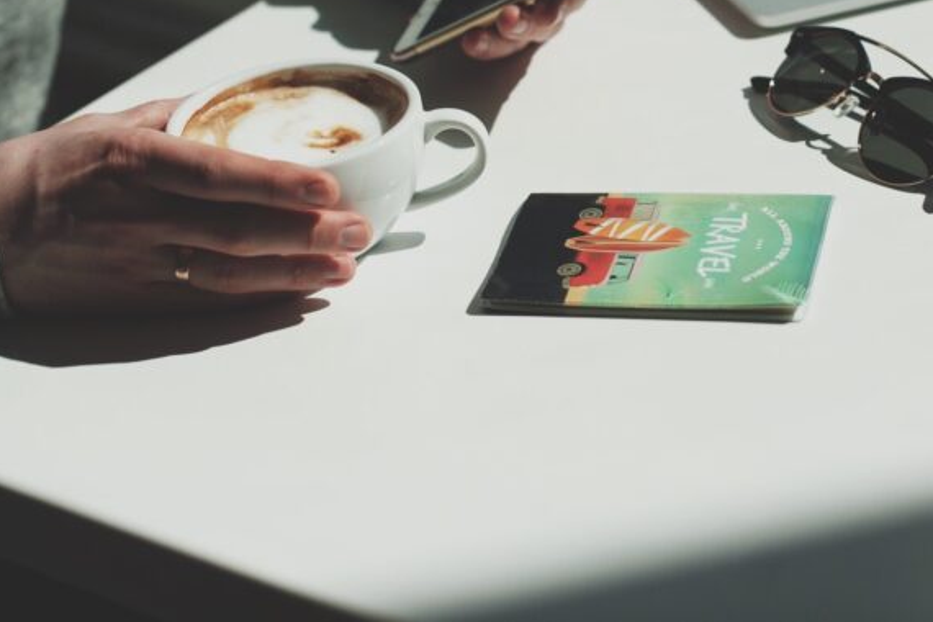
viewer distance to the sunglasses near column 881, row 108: 105cm
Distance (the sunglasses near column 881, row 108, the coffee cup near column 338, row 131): 23cm
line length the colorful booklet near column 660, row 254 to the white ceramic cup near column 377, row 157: 12cm
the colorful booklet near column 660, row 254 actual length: 13cm
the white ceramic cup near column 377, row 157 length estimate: 12cm
